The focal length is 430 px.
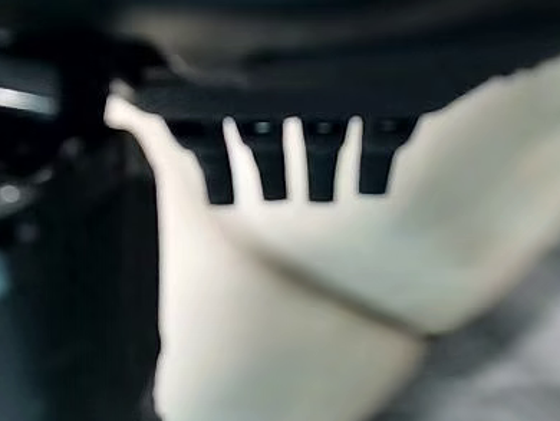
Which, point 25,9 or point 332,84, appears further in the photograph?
point 332,84

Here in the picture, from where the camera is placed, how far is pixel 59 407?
2.99 inches

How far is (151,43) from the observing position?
64mm

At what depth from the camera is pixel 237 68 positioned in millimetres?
71

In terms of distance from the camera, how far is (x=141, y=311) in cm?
8.5

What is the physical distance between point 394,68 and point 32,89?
54 mm

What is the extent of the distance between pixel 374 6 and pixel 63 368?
0.073 meters

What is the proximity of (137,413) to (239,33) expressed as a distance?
75mm

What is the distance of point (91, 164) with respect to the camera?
66 millimetres

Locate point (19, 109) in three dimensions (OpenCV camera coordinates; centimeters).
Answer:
(-3.6, -1.4, 6.3)

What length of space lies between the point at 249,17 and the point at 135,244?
44 millimetres

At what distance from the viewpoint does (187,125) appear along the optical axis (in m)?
0.106

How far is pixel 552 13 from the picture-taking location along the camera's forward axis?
0.198 ft

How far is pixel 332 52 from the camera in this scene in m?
0.066

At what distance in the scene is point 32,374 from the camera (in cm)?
7.2

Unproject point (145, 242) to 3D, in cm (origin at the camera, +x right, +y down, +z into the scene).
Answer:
(-2.5, 0.6, 8.3)

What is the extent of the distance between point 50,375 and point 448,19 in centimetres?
8.2

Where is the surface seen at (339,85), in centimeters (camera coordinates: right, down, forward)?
(1.1, -2.2, 7.7)

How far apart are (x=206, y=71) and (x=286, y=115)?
2.2 centimetres
